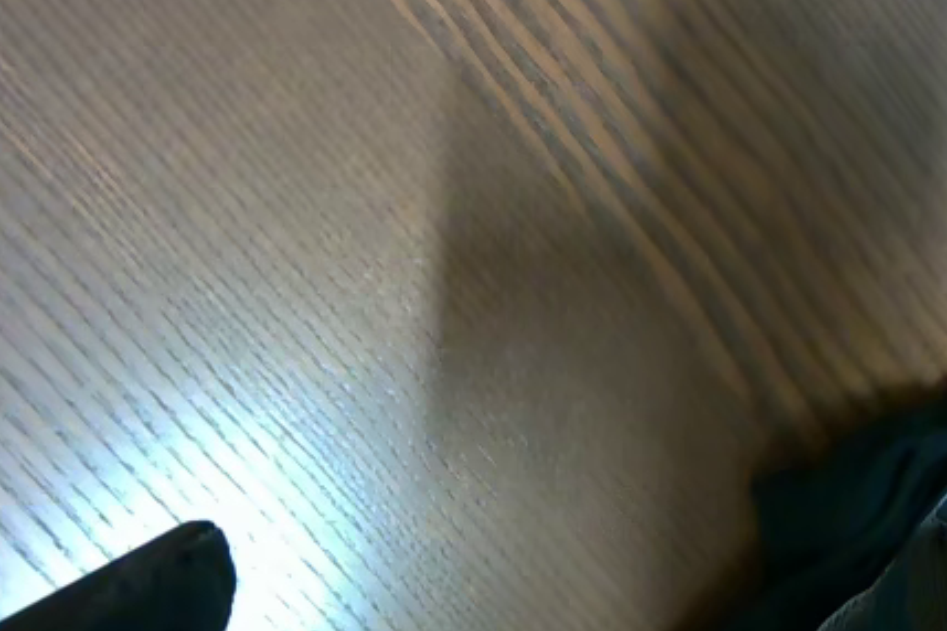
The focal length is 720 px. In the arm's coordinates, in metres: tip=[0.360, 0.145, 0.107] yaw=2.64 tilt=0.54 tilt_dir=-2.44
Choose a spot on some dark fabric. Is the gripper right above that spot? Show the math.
Dark fabric: pixel (844, 508)
Spot straight below the gripper: (484, 435)
Offset right in the image ≈ 0.116 m
Offset up in the image ≈ -0.026 m
Image right, in the arm's axes = (cos(yaw), sin(yaw)) = (cos(2.64), sin(2.64)) = (-0.877, 0.481)
Image up, in the arm's axes = (-sin(yaw), cos(yaw)) = (-0.481, -0.877)
Move = offset right × image right + offset up × image up = 0.116 × (-0.877, 0.481) + (-0.026) × (-0.481, -0.877) = (-0.089, 0.079) m
New position = tip + move = (0.360, 0.145) + (-0.089, 0.079) = (0.271, 0.224) m
Distance to move = √((-0.089)² + 0.079²) = 0.119 m
Lined up (within 0.02 m)? 0.119 ≥ 0.02, so no
